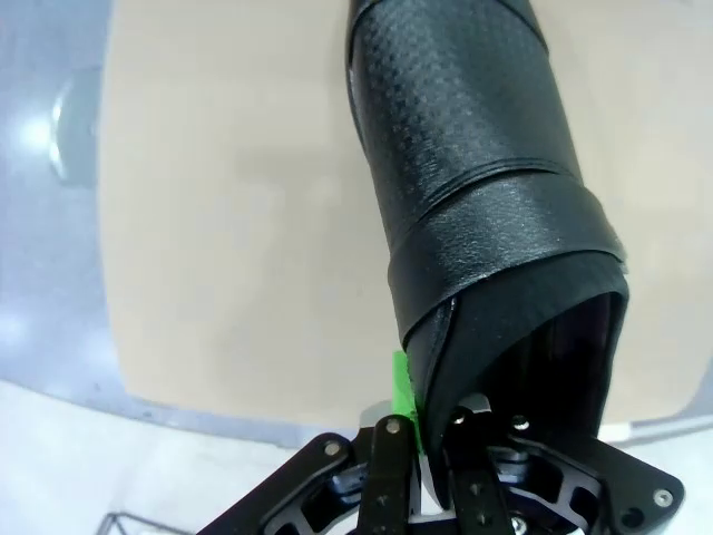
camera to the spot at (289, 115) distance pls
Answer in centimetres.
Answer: 24.5 centimetres
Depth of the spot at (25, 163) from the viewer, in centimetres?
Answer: 109.1 centimetres
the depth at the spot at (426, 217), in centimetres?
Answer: 10.4 centimetres
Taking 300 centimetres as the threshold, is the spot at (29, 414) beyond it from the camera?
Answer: no
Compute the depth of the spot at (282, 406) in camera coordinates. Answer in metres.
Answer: 0.314 metres
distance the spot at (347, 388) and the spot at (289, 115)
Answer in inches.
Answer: 8.1 inches
